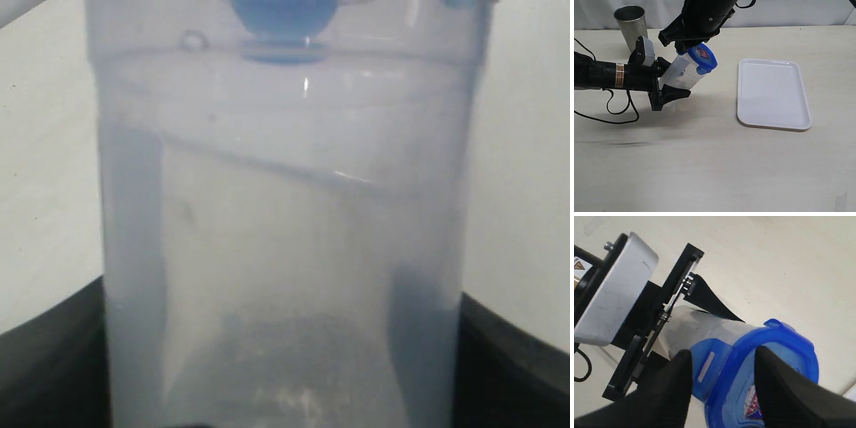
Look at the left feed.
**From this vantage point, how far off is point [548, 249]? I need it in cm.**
23.1 centimetres

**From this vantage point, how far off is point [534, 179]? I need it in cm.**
27.1 centimetres

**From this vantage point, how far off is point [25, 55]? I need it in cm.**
43.0 centimetres

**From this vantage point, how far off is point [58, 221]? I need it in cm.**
26.3 centimetres

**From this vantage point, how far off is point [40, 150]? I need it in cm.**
31.5 centimetres

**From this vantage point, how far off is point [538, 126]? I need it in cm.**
30.7 centimetres

